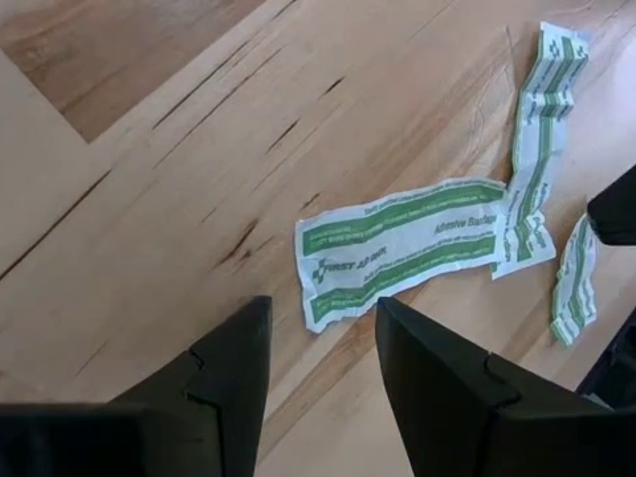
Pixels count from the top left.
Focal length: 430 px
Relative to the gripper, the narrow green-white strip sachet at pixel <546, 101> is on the right.
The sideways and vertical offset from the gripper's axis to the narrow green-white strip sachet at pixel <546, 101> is 7 cm to the right and 5 cm up.
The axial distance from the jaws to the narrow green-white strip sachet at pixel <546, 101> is 4 cm.
